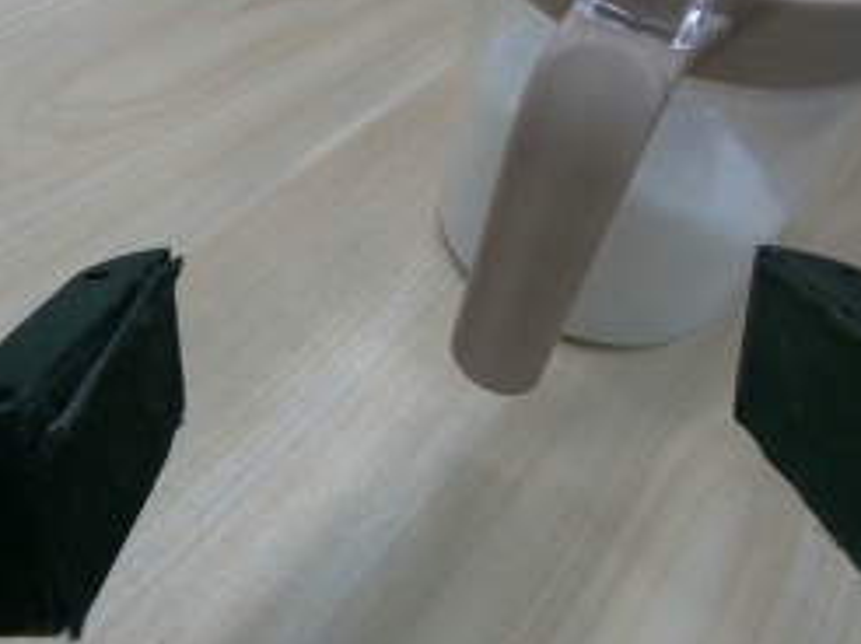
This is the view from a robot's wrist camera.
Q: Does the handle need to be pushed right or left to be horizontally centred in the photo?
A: left
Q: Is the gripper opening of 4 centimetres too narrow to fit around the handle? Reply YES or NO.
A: NO
